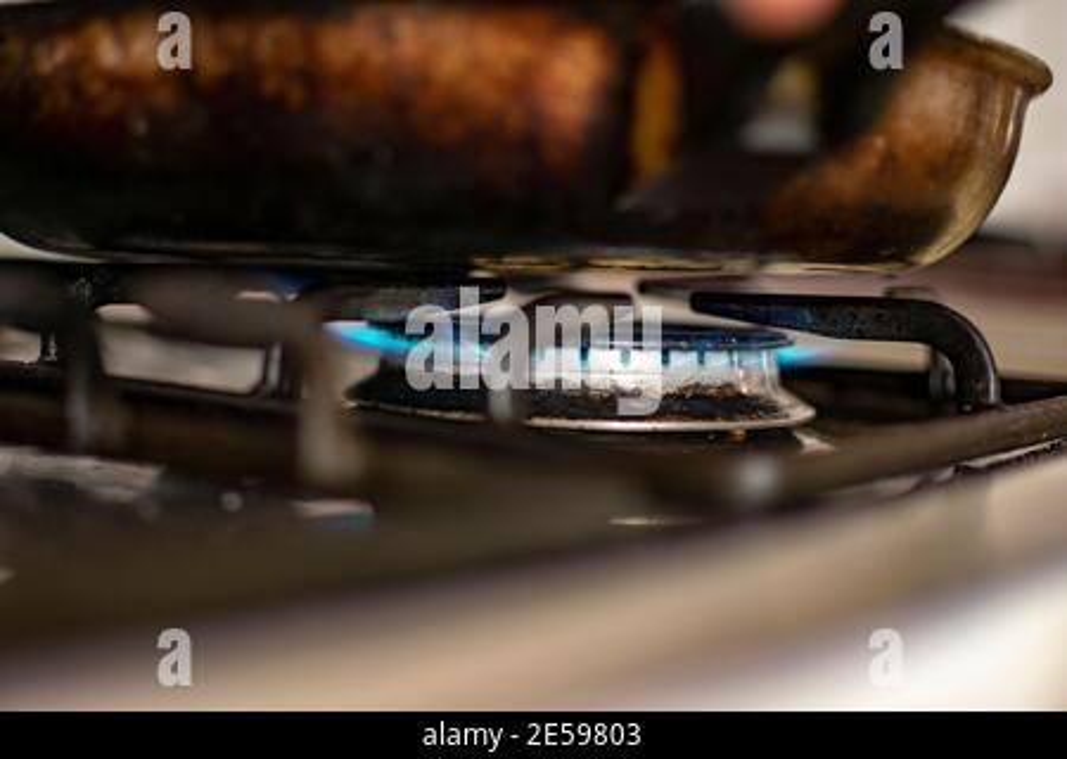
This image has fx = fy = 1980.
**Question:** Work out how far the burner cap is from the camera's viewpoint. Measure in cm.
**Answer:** roughly 32.6 centimetres

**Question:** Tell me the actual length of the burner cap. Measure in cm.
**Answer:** roughly 7.5 centimetres

